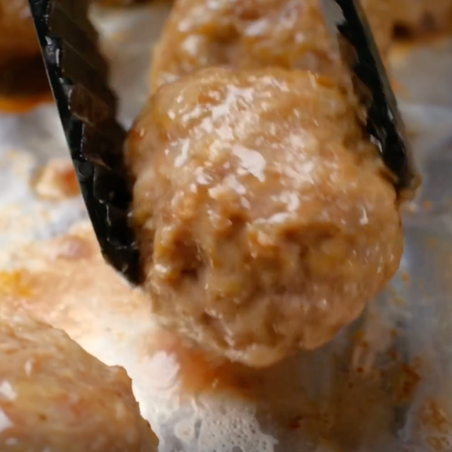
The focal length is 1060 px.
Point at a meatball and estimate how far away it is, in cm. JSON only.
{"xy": [260, 212], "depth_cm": 14.7}
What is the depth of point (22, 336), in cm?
15.5
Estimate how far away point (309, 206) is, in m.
0.147
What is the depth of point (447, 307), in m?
0.189
